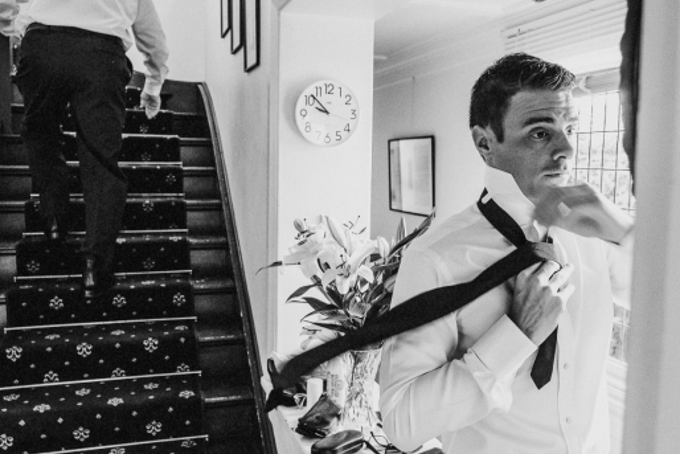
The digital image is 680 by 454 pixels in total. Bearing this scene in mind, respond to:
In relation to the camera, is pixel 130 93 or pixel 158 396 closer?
pixel 158 396

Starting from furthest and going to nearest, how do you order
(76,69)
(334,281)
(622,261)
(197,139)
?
(197,139) → (76,69) → (334,281) → (622,261)

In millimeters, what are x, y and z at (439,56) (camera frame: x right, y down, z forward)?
(834, -1424, 4978)

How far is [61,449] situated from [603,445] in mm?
2301

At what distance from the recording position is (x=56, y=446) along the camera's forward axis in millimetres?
2599

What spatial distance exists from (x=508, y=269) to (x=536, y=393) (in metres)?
0.33

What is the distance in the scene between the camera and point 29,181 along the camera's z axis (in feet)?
11.6

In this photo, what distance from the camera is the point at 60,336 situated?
9.44ft

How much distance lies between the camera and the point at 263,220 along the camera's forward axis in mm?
2808

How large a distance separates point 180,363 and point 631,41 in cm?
279

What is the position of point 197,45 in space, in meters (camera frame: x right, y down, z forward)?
(-1.35, -1.72, 5.66)

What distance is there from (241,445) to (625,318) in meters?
2.17

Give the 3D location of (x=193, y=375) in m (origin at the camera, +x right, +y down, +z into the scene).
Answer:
(-0.72, 0.73, 2.95)

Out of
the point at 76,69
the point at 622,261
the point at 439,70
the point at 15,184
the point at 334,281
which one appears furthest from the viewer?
the point at 439,70

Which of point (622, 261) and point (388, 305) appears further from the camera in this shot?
point (388, 305)

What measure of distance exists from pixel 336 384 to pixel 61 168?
6.03 ft

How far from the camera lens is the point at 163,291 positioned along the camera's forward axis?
313 centimetres

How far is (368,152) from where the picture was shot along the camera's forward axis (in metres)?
2.72

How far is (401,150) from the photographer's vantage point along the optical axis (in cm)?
575

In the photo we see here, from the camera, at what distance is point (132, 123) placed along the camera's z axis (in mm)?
4130

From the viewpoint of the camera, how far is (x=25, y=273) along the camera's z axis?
3.09 m

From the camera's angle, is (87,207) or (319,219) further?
(87,207)

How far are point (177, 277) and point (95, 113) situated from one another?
40.5 inches
